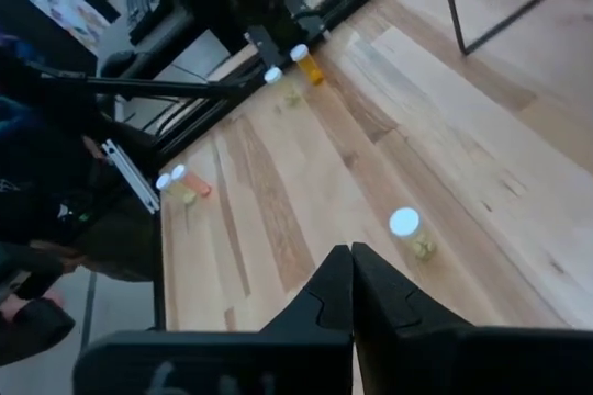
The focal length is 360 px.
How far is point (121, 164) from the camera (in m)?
0.638
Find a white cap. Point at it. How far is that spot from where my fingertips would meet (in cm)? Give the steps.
Where the fingertips would meet: at (347, 259), depth ≈ 10.9 cm
White cap: at (404, 221), depth ≈ 30.1 cm
Forward = object depth − fingertip depth = 30.1 − 10.9 = 19.2 cm
Right of the fingertips ≈ 6.7 cm
Down from the fingertips ≈ 0.0 cm
Straight-line distance = √(forward² + right² + down²) = √(19.2² + 6.7² + 0.0²) = 20.3 cm
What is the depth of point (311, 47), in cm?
63.3
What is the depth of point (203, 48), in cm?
97.1
